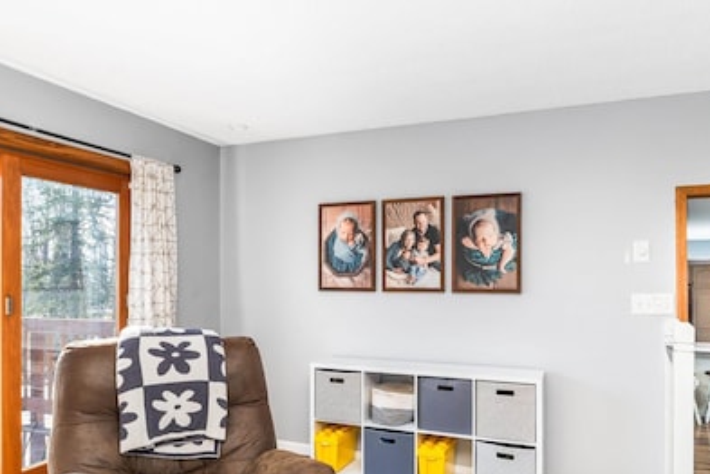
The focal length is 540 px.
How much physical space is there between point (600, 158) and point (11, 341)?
3560 mm

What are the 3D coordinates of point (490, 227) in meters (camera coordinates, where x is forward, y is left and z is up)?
(3.64, -0.89, 0.05)

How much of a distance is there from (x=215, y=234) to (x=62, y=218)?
1.34 meters

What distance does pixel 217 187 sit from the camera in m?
4.40

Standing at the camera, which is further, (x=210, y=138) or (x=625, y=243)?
(x=210, y=138)

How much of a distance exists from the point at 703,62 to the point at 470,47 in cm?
122

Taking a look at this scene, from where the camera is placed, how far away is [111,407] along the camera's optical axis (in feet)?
6.87

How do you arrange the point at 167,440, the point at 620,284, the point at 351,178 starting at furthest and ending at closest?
the point at 351,178 → the point at 620,284 → the point at 167,440

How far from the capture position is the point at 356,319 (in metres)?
3.95

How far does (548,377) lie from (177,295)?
260cm

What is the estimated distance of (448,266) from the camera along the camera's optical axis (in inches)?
147

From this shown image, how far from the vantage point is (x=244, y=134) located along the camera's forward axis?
162 inches

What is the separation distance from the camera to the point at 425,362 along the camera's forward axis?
3.71 meters

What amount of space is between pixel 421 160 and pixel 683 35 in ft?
5.50

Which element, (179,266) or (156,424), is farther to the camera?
(179,266)

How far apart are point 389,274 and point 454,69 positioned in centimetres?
149

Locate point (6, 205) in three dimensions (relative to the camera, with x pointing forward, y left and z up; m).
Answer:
(2.77, 1.82, 0.16)

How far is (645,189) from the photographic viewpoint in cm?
338

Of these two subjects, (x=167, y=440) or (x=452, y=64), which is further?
(x=452, y=64)

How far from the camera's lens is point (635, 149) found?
135 inches

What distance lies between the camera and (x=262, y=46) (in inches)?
104

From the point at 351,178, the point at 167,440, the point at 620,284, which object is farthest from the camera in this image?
the point at 351,178

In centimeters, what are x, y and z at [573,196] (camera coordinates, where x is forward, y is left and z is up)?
(352, -137, 24)
